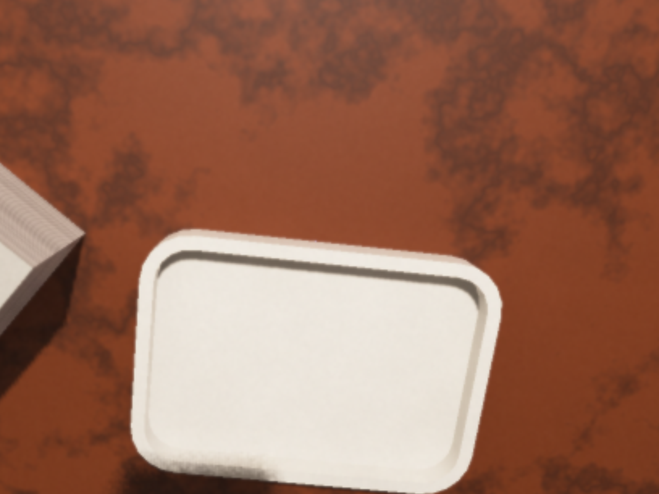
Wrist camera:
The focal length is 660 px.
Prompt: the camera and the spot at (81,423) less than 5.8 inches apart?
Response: no

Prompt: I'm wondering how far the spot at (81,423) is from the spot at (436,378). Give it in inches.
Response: Best guess: 4.3 inches.

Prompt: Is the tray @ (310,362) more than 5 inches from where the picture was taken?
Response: yes

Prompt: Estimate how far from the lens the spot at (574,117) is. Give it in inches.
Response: Around 7.4 inches.

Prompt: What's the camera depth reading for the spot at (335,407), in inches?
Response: It's about 7.7 inches away.

